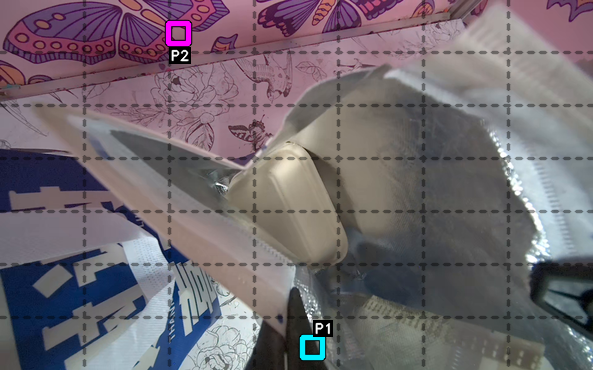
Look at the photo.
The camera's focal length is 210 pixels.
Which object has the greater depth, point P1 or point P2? Point P2
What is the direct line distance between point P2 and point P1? Approximately 0.441m
